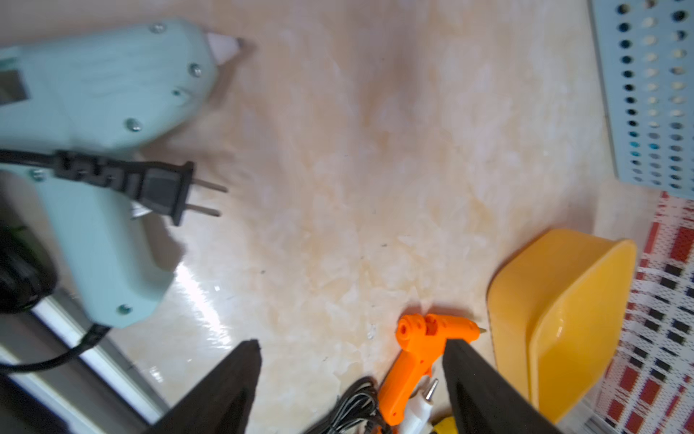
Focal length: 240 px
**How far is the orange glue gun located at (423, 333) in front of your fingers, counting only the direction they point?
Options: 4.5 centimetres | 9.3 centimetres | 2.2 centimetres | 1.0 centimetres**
9.3 centimetres

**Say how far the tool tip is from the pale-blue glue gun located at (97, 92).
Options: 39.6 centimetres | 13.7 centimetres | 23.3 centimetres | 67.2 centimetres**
13.7 centimetres

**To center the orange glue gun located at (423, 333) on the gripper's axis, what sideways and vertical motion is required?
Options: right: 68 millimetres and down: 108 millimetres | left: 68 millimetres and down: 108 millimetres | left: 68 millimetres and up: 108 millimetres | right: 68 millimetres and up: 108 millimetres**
right: 68 millimetres and down: 108 millimetres

